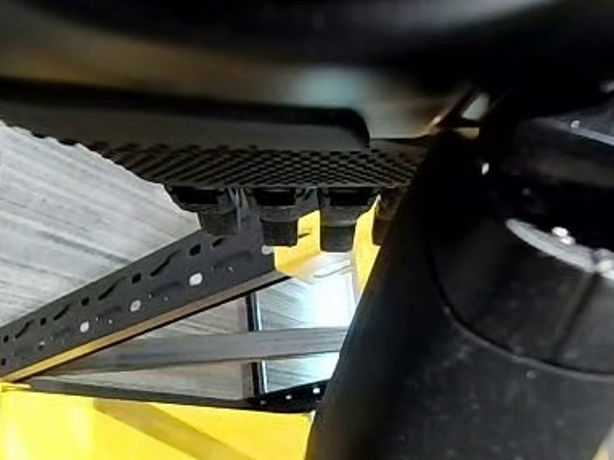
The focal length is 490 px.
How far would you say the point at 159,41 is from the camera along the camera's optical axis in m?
0.05

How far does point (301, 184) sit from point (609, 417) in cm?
5.8

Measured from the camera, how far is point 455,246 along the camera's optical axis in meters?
0.06

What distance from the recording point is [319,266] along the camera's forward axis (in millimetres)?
257

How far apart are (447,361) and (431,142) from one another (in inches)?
1.11

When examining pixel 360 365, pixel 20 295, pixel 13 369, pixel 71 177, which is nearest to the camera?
pixel 360 365

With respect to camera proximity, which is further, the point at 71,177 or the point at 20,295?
the point at 71,177

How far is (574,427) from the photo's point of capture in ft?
0.19

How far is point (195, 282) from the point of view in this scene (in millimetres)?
300

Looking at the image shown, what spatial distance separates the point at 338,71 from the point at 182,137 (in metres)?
0.02

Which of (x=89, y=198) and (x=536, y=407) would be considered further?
(x=89, y=198)

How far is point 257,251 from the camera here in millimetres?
277

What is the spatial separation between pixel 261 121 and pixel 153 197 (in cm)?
82.1

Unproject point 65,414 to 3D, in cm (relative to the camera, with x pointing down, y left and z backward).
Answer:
(16.3, 21.4, -42.4)

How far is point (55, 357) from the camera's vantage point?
35.8 centimetres

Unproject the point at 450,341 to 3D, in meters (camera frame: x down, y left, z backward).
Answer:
(0.014, -0.018, -0.059)

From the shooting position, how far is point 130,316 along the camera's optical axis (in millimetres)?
324

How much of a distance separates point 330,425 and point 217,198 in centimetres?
6.1

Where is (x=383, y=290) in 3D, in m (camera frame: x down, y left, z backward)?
(0.009, -0.011, -0.067)

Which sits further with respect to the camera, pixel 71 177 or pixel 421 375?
pixel 71 177

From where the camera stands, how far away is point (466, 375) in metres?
0.06

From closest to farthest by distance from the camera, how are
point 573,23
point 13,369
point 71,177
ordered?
1. point 573,23
2. point 13,369
3. point 71,177
